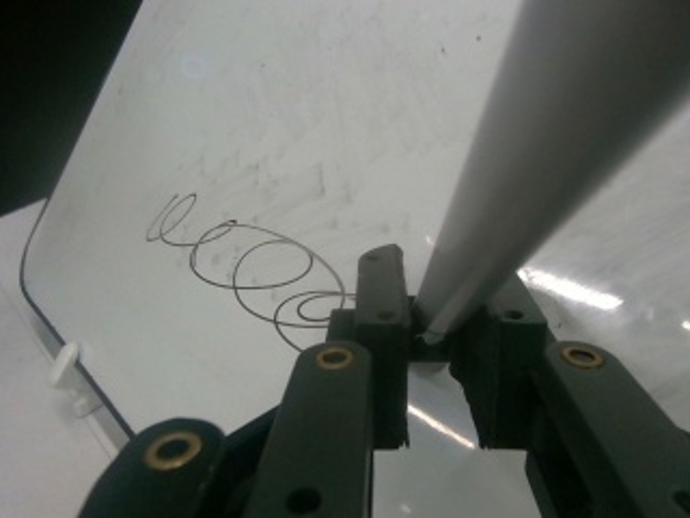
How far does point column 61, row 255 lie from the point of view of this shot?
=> 0.285 meters.
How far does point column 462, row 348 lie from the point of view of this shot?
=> 0.090 meters.
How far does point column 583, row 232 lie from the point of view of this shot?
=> 0.108 meters.
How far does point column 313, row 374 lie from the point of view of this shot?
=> 0.068 meters.
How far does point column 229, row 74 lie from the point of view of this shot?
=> 0.225 meters.
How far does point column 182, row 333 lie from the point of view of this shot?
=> 0.195 meters.
